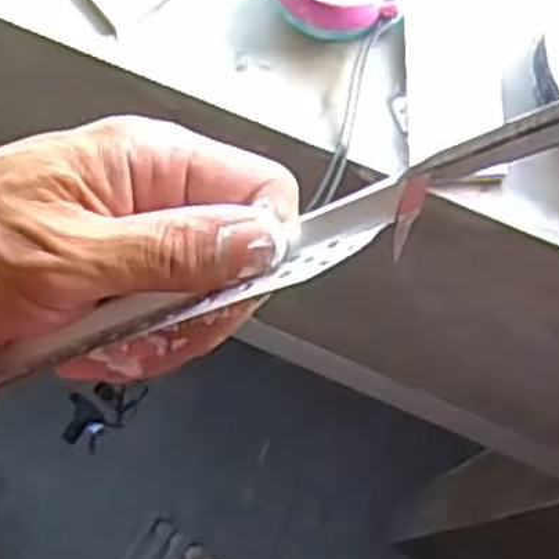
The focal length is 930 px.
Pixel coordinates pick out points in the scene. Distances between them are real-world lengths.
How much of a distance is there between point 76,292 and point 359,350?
768 mm

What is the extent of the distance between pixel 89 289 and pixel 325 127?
0.352 meters

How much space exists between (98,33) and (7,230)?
0.388 m

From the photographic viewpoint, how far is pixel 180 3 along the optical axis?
602 millimetres

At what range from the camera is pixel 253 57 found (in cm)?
59.0

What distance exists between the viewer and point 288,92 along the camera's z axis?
1.904ft

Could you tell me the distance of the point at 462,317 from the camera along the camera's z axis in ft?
2.412

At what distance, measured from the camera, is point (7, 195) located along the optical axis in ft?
0.792

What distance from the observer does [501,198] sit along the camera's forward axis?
1.822ft

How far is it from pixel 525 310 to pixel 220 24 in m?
0.292

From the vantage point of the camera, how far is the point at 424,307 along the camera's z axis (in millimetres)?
738

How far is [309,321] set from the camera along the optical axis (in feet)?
3.293

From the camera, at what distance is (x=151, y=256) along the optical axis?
0.787ft

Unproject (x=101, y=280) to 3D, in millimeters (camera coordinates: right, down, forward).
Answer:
(-45, 1, 239)

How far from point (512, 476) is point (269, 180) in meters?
1.629

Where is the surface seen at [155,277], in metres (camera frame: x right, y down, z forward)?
(-0.032, 0.000, 0.241)

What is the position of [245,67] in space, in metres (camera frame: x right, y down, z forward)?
(-0.021, -0.130, 0.588)

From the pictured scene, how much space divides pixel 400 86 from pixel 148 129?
0.345 meters
